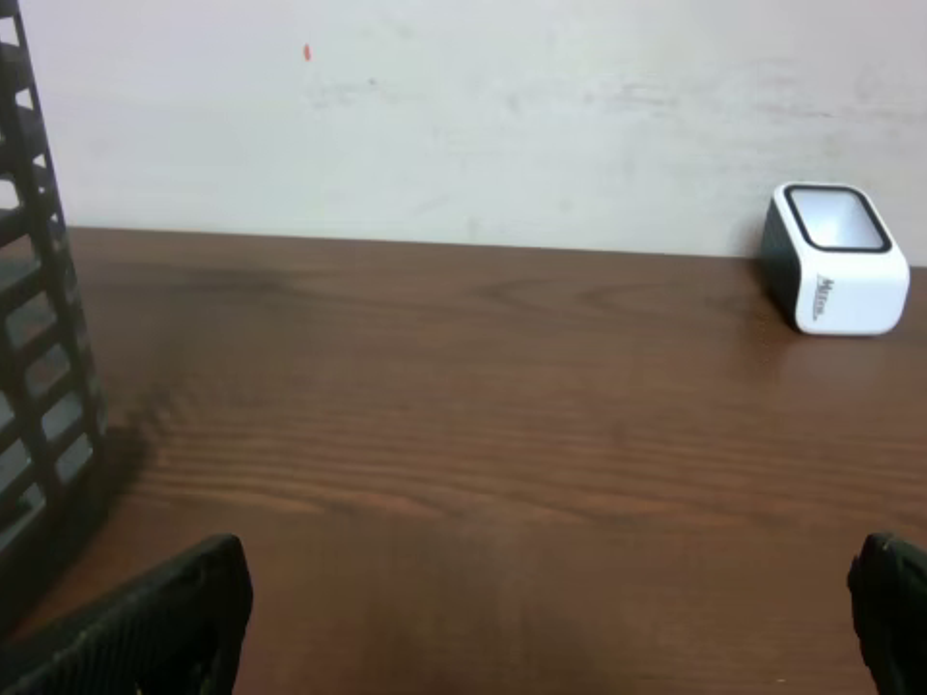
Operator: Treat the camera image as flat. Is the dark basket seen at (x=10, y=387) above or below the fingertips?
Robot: Above
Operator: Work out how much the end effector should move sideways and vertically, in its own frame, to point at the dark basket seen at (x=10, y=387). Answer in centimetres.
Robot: Left: 19.4 centimetres, then down: 4.0 centimetres
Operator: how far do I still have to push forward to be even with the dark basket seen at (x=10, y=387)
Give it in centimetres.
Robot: 12.5 centimetres
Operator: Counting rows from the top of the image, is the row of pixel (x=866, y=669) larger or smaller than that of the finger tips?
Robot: Larger
